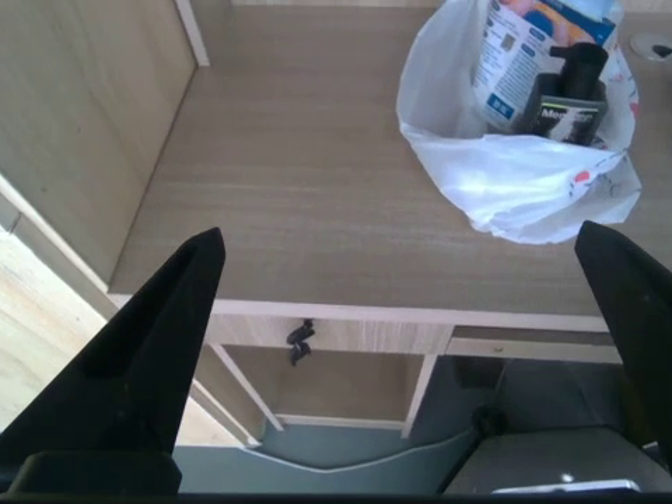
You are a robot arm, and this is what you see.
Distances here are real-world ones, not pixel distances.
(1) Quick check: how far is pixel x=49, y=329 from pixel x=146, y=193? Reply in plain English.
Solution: roughly 0.162 metres
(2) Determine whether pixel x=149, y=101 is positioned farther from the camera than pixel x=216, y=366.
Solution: Nope.
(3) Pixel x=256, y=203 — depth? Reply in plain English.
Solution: Looks like 0.470 metres.
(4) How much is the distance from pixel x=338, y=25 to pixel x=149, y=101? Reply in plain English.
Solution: Somewhere around 0.297 metres.
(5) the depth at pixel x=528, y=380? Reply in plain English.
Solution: Its depth is about 1.058 metres.
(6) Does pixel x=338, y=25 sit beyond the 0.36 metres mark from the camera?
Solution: Yep.
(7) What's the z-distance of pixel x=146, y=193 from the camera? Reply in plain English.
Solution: About 0.482 metres.
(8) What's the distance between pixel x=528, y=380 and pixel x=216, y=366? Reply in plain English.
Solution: About 0.739 metres apart.
